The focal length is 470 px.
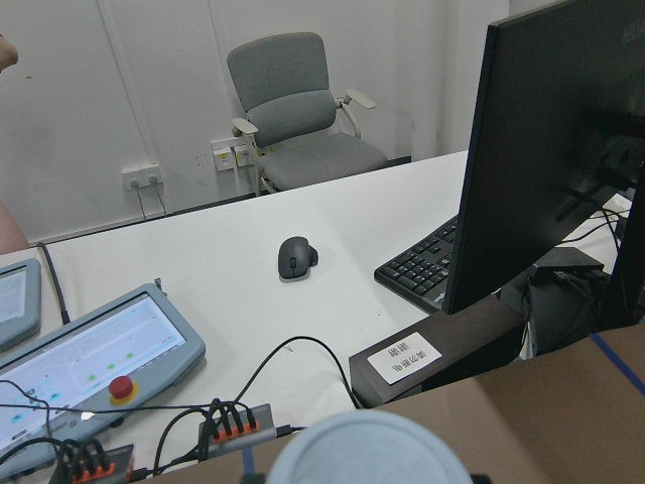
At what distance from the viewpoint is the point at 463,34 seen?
1.865m

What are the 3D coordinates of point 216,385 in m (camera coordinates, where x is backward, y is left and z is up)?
(-0.659, 0.152, -0.205)

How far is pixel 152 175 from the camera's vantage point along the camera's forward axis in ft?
7.245

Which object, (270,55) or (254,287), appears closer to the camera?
(254,287)

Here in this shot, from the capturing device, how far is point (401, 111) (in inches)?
96.57

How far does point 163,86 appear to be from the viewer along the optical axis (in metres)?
2.043

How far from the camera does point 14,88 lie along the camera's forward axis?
1.888 metres

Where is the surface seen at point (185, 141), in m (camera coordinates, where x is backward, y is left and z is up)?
(-2.199, 0.650, 0.466)

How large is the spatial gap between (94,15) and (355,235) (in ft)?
5.224

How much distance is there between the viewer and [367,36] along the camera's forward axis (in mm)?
2202

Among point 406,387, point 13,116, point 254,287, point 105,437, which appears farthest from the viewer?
point 13,116

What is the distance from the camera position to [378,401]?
542mm

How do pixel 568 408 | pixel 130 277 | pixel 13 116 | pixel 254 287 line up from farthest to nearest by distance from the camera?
pixel 13 116, pixel 130 277, pixel 254 287, pixel 568 408

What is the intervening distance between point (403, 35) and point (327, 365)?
1996 mm

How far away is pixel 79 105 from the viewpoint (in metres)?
1.992

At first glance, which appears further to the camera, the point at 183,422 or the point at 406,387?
the point at 183,422

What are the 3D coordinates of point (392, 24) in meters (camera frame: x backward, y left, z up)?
(-2.203, -0.325, 1.020)

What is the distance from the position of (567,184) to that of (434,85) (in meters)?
1.642

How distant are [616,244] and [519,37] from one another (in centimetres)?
58.0

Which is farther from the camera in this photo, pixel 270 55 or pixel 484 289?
pixel 270 55

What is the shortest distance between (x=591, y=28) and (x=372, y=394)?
442 mm

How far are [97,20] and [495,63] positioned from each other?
6.395 ft

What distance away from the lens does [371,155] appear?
191.7cm
